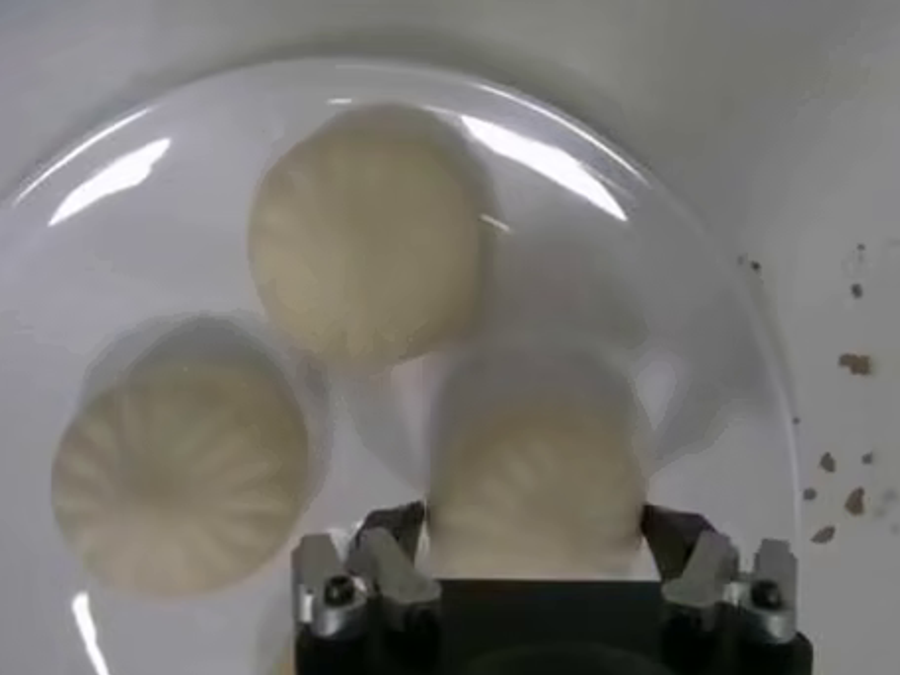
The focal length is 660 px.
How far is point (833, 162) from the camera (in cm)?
25.4
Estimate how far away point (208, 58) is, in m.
0.234
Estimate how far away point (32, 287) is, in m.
0.216
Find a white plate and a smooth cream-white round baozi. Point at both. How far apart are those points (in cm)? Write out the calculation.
White plate: pixel (109, 253), depth ≈ 22.1 cm
Smooth cream-white round baozi: pixel (180, 478), depth ≈ 20.0 cm
Difference in the image plane ≈ 8.1 cm
Depth difference = 22.1 - 20.0 = 2.1 cm
Total distance = √(difference in the image plane² + depth difference²) = √(8.1² + 2.1²) = 8.4 cm
